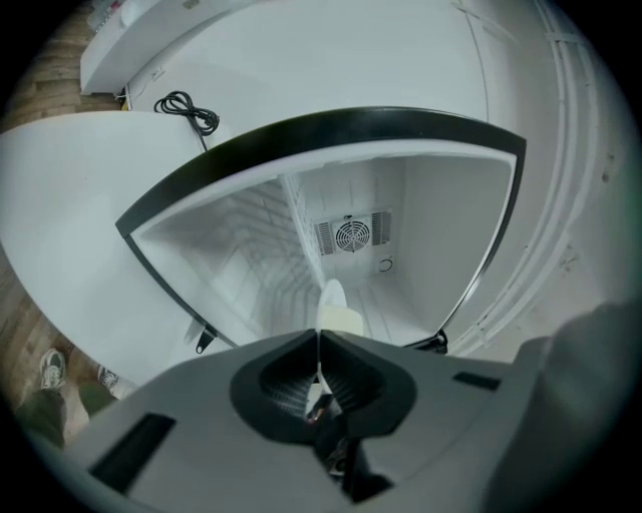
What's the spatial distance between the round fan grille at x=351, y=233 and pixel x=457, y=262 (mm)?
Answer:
215 mm.
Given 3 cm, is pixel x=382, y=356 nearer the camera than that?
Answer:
Nope.
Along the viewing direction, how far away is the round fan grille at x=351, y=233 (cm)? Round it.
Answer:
34 cm.
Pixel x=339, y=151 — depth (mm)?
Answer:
81 mm.
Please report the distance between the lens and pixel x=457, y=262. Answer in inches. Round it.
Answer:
8 in.
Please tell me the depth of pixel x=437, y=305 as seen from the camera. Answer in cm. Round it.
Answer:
26 cm.
